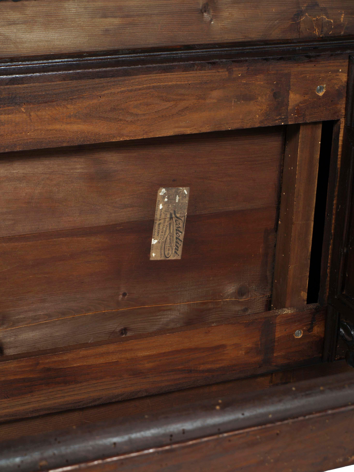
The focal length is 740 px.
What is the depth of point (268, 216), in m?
1.044
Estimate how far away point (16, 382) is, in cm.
95.6
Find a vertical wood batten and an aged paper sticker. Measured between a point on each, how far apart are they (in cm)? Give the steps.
Vertical wood batten: pixel (296, 215), depth: about 101.8 cm
Aged paper sticker: pixel (169, 222), depth: about 99.5 cm
Offset across the image: about 17.5 cm
Depth offset = 101.8 - 99.5 = 2.3 cm
Total distance = sqrt(offset across the image^2 + depth offset^2) = sqrt(17.5^2 + 2.3^2) = 17.7 cm
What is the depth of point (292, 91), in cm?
93.8
